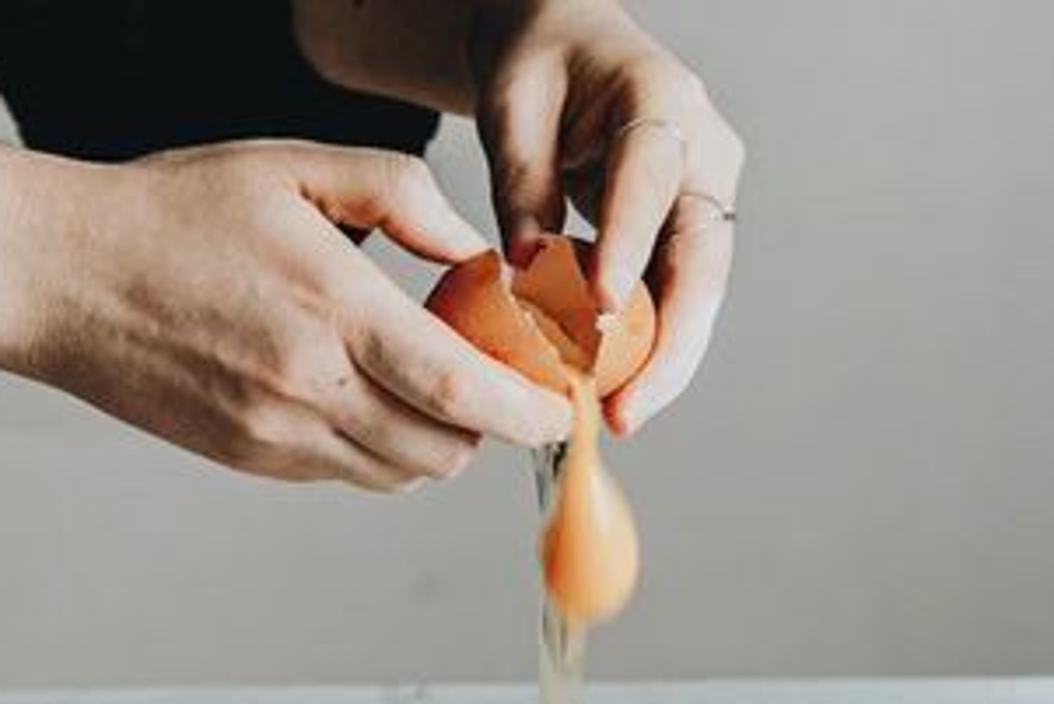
Question: How long is it, the brown eggshell at 548,316 (cm)? Answer in JSON.
Answer: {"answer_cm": 5.3}

Question: So how far away from us is the brown eggshell at 548,316 in this picture (cm)? Answer in JSON.
Answer: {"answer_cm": 97.3}

